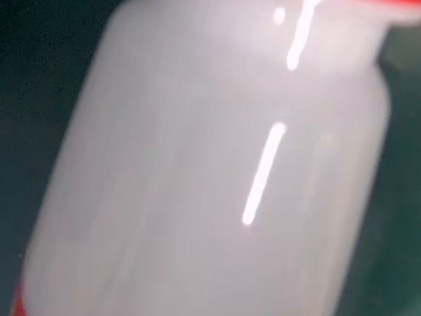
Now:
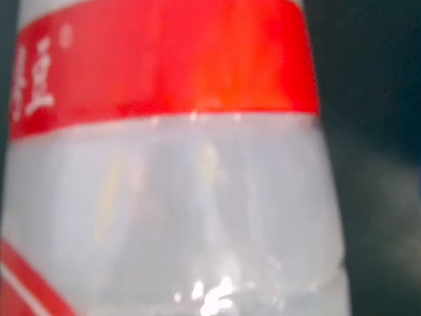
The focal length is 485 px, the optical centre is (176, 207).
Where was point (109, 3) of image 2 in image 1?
moved
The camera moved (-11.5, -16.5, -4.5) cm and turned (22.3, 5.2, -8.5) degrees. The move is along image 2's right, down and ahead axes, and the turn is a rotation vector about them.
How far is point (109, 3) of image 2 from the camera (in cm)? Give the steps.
Same point in image 1: it moved, so can't triangulate
Depth ≈ 6.3 cm
